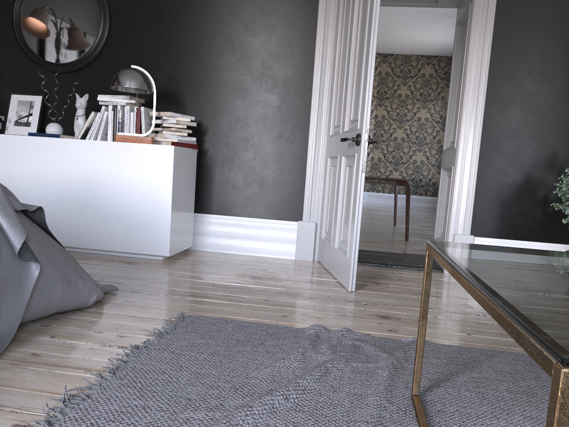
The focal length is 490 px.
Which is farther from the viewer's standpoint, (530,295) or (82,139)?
(82,139)

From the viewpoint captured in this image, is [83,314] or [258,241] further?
[258,241]

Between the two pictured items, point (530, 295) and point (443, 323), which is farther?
point (443, 323)

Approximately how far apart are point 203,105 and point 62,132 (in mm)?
1207

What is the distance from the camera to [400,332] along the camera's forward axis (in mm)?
2465

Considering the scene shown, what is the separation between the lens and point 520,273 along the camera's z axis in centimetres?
114

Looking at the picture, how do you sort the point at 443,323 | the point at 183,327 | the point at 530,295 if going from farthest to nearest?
the point at 443,323, the point at 183,327, the point at 530,295

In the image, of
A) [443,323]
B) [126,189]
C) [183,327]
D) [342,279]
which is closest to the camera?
[183,327]

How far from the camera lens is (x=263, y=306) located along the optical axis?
9.06 feet

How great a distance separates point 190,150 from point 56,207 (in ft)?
3.73

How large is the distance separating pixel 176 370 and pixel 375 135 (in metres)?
11.8

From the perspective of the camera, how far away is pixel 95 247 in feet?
12.6

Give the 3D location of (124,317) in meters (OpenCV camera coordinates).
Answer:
(-0.78, 0.46, 2.40)

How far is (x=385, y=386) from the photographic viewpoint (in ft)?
5.82

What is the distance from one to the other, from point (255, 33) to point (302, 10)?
0.43m

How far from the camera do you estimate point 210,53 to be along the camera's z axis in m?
4.22

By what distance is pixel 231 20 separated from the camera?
13.7ft

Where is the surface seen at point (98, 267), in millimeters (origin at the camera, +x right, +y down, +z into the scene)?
(-1294, 308, 3419)

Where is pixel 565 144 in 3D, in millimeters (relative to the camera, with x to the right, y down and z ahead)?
(2232, -627, 3907)

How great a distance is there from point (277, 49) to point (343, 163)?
1.27 meters

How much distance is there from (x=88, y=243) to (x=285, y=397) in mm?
2731

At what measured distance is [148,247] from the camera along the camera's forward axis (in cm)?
378

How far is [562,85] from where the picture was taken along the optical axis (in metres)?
3.87
